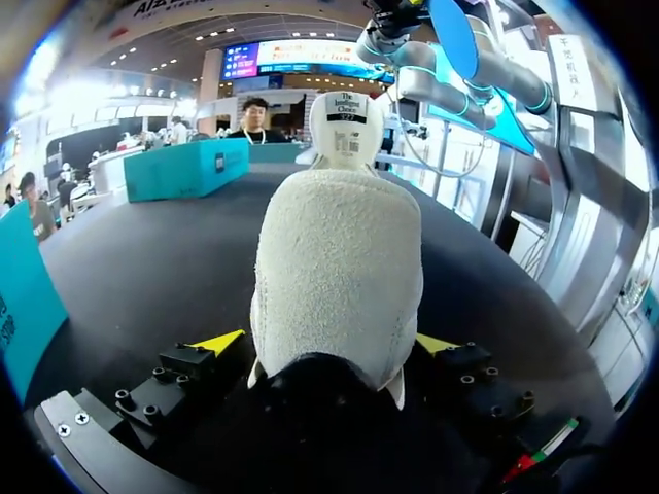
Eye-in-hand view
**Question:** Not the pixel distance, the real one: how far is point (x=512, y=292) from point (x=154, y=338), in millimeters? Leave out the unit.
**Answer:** 398

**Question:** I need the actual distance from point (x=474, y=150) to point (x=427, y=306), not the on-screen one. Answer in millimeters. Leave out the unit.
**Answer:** 3817

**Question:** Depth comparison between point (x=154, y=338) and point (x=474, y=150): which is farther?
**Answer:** point (x=474, y=150)

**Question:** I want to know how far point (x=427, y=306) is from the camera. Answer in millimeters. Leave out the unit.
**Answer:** 191

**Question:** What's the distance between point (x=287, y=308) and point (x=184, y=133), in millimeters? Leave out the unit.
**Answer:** 4860

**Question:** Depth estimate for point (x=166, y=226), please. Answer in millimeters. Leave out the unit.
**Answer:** 302

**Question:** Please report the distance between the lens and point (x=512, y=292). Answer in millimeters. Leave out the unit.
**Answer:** 211

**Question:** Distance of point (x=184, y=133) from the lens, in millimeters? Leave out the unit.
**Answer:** 3190

